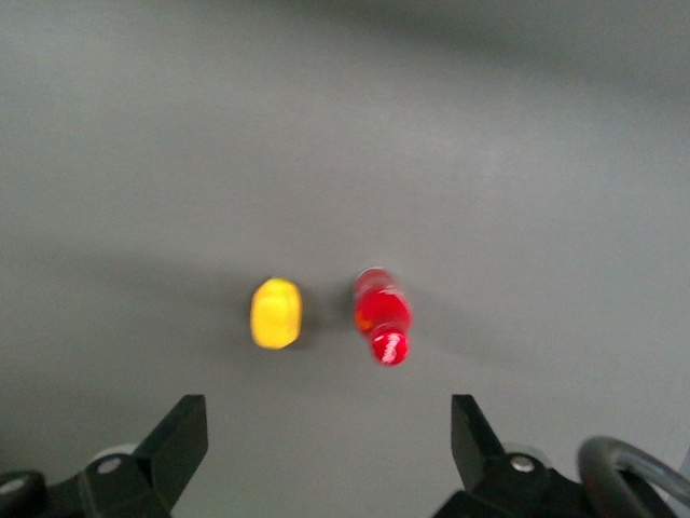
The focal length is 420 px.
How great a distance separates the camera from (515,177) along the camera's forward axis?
0.464 m

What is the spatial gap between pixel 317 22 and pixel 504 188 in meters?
0.270

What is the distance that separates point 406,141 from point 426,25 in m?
0.122

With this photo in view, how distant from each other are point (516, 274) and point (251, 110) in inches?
13.86

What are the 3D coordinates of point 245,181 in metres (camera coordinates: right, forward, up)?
(-0.116, 0.462, 0.086)

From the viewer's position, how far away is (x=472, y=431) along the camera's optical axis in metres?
0.113

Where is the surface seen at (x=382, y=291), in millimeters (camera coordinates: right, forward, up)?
(29, 373, -29)

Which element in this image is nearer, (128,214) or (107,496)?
(107,496)

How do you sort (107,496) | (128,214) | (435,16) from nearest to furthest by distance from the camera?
(107,496) → (435,16) → (128,214)

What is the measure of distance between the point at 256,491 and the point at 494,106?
0.546 meters

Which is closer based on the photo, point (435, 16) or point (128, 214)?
point (435, 16)

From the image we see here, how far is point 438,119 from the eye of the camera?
1.485 ft

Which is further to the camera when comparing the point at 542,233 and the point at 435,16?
the point at 542,233

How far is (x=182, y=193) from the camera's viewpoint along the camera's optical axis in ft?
1.518

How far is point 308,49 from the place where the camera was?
44.0 centimetres

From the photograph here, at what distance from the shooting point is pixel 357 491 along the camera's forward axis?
52.9 centimetres

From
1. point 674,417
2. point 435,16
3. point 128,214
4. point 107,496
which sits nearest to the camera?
point 107,496

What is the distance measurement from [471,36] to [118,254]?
1.507 ft

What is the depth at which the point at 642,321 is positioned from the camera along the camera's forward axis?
495 millimetres

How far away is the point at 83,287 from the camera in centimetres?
47.9

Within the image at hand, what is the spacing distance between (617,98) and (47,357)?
2.359 ft

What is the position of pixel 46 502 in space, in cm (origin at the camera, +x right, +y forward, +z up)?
(-6.8, 9.3, -5.4)

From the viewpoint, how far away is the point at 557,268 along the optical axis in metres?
0.482
